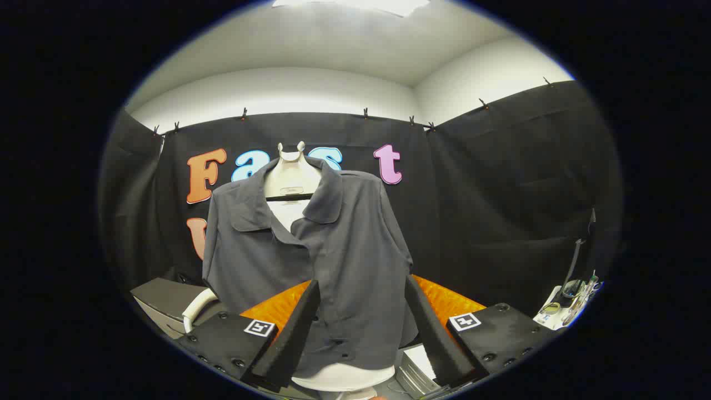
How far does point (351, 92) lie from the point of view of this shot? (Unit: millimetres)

1260 mm

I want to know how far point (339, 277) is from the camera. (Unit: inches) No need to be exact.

13 in

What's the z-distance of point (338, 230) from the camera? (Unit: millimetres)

344 mm

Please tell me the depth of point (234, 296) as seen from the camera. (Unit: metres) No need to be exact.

0.24 m

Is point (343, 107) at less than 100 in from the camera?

yes

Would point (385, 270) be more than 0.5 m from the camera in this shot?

no

